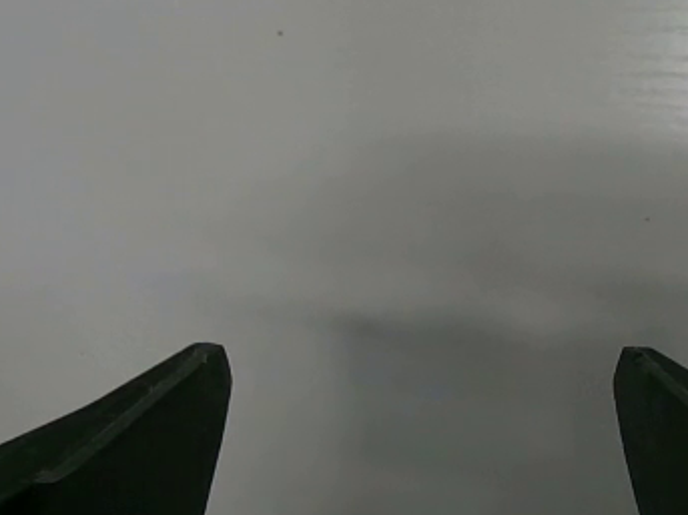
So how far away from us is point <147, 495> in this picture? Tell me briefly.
Maybe 0.112 m.

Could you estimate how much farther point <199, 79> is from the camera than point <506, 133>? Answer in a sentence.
Point <199, 79> sits 0.039 m further back.

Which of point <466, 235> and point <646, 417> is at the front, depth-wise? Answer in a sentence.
I'd say point <646, 417>.

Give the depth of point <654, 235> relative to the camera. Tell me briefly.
0.173 m from the camera.

